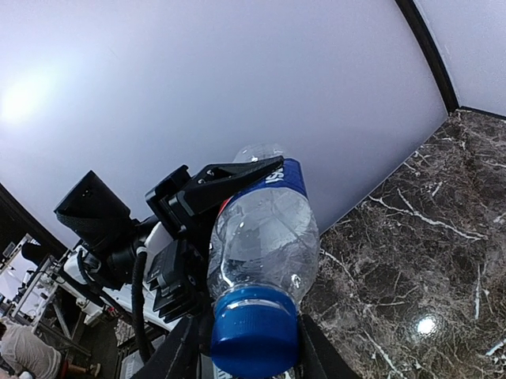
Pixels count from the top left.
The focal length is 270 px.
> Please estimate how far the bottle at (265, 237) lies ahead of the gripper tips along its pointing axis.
4.0 cm
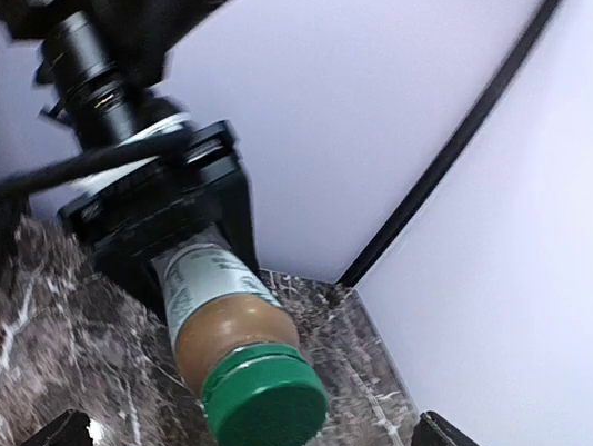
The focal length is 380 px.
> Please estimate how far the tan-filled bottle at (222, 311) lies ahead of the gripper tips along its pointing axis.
5.1 cm
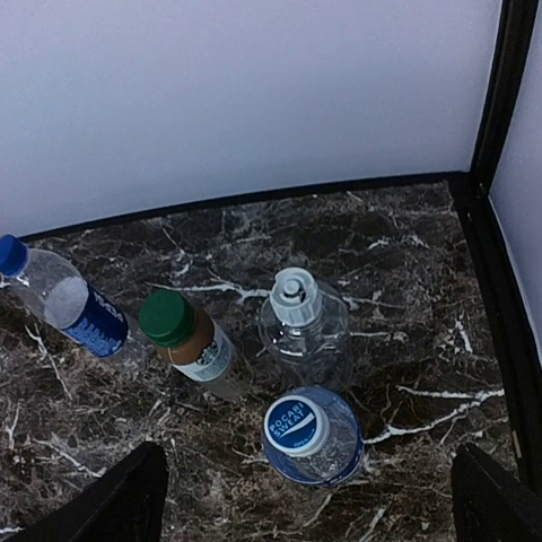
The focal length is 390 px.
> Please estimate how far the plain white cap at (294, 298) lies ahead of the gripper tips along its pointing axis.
15.0 cm
